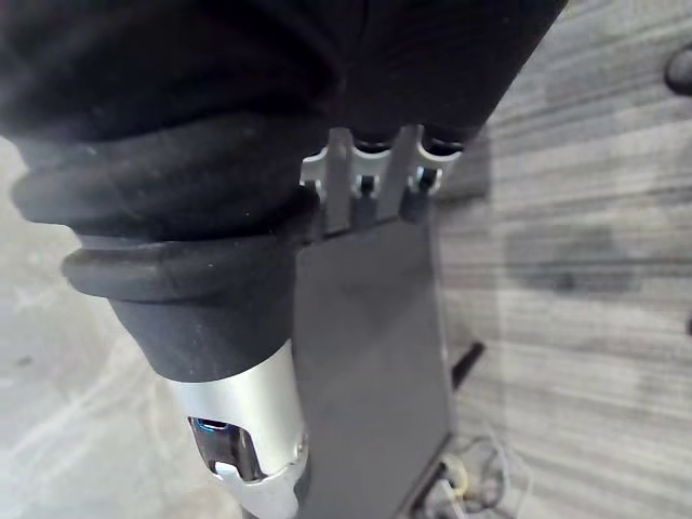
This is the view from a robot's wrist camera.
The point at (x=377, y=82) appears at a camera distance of 73 millimetres.
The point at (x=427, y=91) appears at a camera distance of 77 millimetres.
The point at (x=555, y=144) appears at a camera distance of 527 millimetres.
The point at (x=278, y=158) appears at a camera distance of 53 millimetres.
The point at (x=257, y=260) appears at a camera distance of 59 millimetres.
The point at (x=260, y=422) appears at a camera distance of 73 millimetres.
